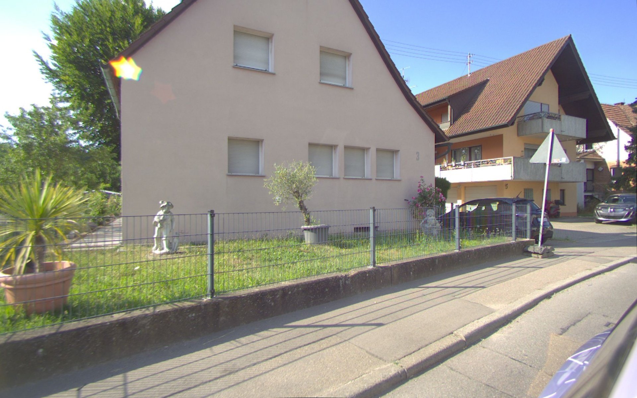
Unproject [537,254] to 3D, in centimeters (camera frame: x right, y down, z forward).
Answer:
(533, 136, 786)

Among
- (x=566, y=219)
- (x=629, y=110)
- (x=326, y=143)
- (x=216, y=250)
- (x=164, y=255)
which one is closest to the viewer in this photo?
(x=164, y=255)

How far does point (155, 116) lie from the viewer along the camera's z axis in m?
7.88

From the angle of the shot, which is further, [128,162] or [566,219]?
[566,219]

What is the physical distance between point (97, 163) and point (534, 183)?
77.9 feet

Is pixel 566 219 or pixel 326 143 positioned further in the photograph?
pixel 566 219

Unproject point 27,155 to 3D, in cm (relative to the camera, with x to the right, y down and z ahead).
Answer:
(-985, -133, 1132)

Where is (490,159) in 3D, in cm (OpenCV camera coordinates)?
(1023, -199, 1915)

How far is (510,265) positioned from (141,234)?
28.2 ft

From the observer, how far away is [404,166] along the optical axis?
446 inches

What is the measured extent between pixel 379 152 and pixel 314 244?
509 cm

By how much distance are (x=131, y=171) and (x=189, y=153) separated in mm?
1363

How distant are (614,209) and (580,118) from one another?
682 centimetres

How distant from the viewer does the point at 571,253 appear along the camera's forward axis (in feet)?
27.3

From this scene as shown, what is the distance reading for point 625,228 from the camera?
14857mm

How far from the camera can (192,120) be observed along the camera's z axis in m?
8.26

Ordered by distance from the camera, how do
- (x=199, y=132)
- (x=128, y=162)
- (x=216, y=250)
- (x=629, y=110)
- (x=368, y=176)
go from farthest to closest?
1. (x=629, y=110)
2. (x=368, y=176)
3. (x=199, y=132)
4. (x=128, y=162)
5. (x=216, y=250)

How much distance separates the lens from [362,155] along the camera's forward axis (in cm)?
1085

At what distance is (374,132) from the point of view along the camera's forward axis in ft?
35.3

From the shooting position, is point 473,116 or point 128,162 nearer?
point 128,162

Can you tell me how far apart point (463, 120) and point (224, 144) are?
1763 centimetres

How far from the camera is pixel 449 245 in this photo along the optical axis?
308 inches

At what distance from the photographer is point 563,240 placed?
37.4ft
